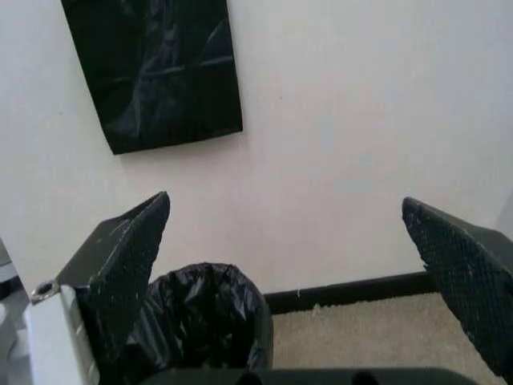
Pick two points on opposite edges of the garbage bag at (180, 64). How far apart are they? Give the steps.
Real span: about 29.9 cm
Endpoints: (85, 77), (233, 57)
Span in the image = sqrt((233 - 85)^2 + (77 - 57)^2) = 149 px
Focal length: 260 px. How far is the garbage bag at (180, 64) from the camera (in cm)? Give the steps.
Distance from the camera = focal length * real span / span in the image = 260 * 29.9 / 149 = 52.2 cm
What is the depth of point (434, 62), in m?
0.521
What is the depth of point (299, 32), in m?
0.516
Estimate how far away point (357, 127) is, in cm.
57.1
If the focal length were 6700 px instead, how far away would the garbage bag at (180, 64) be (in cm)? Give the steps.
Distance from the camera = focal length * real span / span in the image = 6700 * 29.9 / 149 = 1344.5 cm
